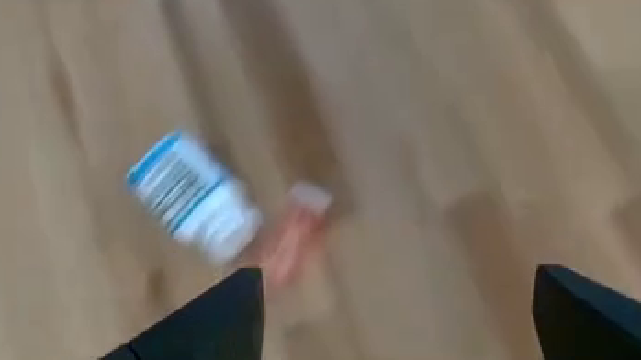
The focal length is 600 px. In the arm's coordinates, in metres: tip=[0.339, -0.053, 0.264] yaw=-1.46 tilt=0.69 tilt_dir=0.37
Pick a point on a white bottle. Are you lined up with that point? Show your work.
White bottle: at (186, 188)
Where the gripper would land, going straight down: (461, 350)
Gap right in the picture ≈ -0.167 m
Gap up in the picture ≈ 0.098 m
Picture right, in the arm's axes = (cos(yaw), sin(yaw)) = (cos(-1.46), sin(-1.46)) = (0.111, -0.994)
Picture up, in the arm's axes = (-sin(yaw), cos(yaw)) = (0.994, 0.111)
Move = gap right × picture right + gap up × picture up = -0.167 × (0.111, -0.994) + 0.098 × (0.994, 0.111) = (0.079, 0.177) m
Goal = tip + move = (0.339, -0.053) + (0.079, 0.177) = (0.418, 0.124) m
Length of the move = √(0.079² + 0.177²) = 0.194 m
Lined up (within 0.02 m)? 0.194 ≥ 0.02, so no
